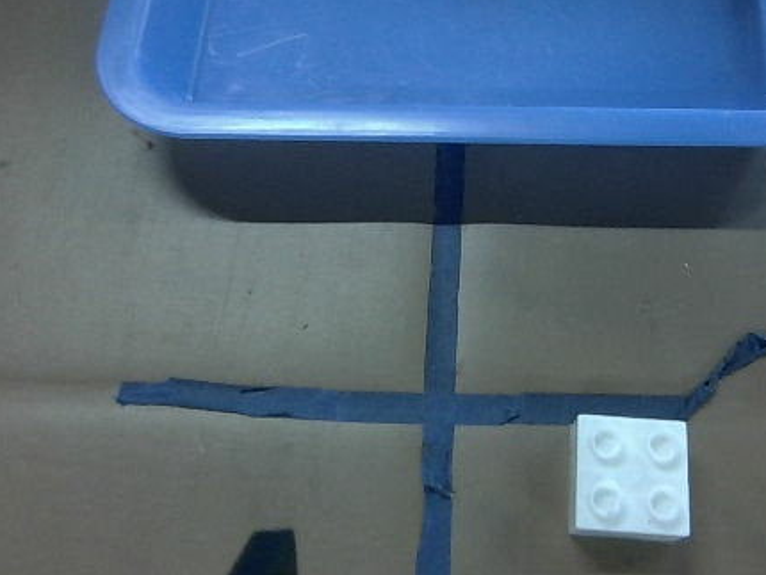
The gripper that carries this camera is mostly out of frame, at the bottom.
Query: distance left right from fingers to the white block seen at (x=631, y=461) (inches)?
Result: 1 in right
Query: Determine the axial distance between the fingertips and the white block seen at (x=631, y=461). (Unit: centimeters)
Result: 7 cm
